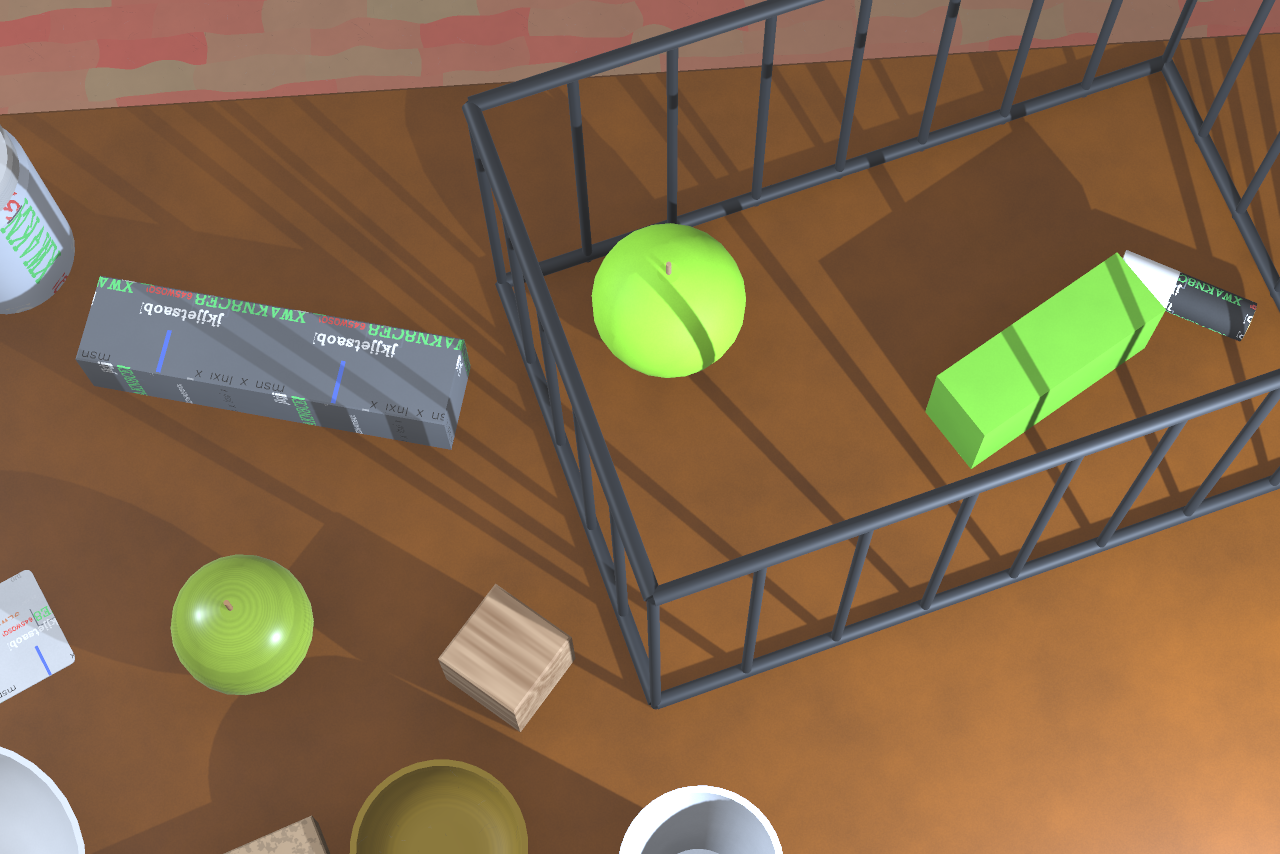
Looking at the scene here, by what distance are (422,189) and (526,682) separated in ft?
0.92

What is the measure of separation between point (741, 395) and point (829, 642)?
135mm

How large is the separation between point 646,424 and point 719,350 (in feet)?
0.19

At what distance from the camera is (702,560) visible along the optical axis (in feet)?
3.57

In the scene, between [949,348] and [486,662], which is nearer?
[486,662]

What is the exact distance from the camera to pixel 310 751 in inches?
41.67

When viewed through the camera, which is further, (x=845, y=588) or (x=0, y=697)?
(x=0, y=697)

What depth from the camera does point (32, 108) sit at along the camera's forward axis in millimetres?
2203

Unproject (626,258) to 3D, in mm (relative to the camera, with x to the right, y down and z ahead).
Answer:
(-7, -81, 1071)

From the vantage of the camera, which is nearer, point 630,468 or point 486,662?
point 486,662

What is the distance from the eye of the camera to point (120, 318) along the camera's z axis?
1.09 metres

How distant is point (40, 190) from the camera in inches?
42.46

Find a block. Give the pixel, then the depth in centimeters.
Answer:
[1043, 360], 106.5 centimeters

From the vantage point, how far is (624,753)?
3.465 ft

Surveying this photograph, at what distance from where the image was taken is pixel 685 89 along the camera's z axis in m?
1.17

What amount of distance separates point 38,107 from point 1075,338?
4.651 ft

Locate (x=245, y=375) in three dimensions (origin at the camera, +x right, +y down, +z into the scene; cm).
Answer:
(-19.2, -2.5, 108.1)

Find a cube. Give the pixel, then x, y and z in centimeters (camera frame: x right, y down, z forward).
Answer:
(507, 657), at (-6.1, 10.6, 102.7)

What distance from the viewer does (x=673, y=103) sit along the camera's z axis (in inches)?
39.73
